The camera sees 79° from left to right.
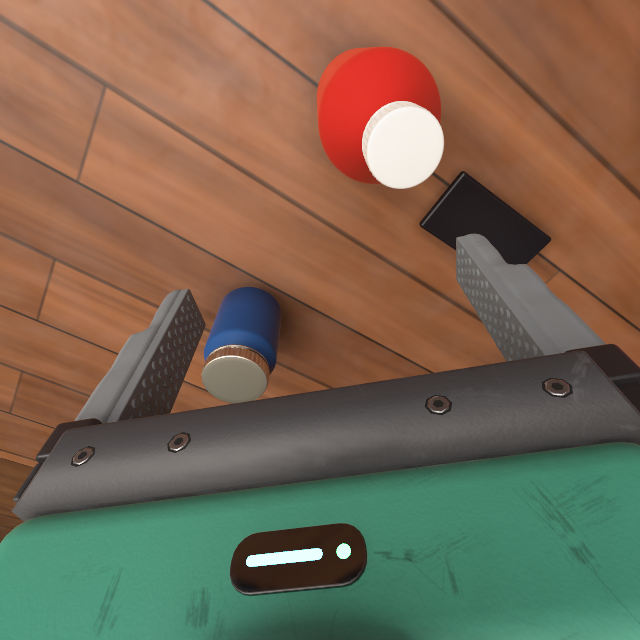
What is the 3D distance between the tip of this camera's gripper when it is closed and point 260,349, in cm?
19.4

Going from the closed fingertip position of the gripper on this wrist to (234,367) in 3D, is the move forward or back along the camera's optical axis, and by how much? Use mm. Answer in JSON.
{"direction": "forward", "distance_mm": 165}

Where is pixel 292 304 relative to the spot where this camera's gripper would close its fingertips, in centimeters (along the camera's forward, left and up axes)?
(26.0, 3.1, 0.2)

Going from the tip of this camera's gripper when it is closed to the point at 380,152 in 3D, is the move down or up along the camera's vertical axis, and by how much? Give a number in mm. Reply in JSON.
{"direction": "up", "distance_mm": 49}

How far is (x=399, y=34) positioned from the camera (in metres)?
0.289

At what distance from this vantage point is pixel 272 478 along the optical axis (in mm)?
65

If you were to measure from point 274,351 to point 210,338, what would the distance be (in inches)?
2.32

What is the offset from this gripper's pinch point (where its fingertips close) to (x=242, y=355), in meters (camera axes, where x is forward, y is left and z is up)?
(0.160, 0.066, -0.045)

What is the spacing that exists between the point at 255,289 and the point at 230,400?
11.8 cm

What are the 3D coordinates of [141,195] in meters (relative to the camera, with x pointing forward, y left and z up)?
(0.355, 0.164, 0.114)

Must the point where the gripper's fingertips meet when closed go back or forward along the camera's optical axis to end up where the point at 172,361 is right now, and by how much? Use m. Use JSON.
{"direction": "back", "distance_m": 0.024}

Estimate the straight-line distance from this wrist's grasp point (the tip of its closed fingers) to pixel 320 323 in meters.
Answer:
0.276

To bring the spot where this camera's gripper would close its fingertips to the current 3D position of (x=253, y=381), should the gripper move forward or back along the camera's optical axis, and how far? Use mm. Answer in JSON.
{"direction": "forward", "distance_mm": 175}

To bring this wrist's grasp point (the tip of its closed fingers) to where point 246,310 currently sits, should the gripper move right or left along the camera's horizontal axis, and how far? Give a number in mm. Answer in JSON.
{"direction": "left", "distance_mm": 71}

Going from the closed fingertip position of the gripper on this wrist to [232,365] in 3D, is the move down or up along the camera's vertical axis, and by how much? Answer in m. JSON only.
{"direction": "down", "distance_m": 0.054}

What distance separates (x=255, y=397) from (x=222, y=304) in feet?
0.348

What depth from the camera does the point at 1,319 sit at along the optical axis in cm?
43.1

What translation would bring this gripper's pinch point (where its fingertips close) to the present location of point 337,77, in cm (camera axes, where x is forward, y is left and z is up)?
(2.7, -0.8, 10.4)

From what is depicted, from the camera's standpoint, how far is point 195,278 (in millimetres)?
404

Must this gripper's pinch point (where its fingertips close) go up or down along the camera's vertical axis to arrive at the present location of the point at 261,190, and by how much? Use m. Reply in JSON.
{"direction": "up", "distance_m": 0.103}
